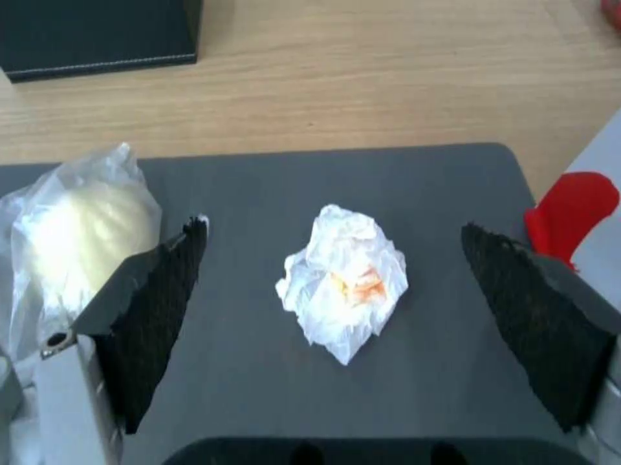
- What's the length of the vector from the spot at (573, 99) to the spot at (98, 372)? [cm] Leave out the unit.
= 44.5
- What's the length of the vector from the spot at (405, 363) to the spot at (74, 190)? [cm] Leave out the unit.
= 22.9
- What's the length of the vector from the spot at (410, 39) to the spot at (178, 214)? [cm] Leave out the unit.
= 30.5
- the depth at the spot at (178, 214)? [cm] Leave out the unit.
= 25.7
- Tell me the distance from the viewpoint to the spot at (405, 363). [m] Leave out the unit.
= 0.210
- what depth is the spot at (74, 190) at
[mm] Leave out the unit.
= 194
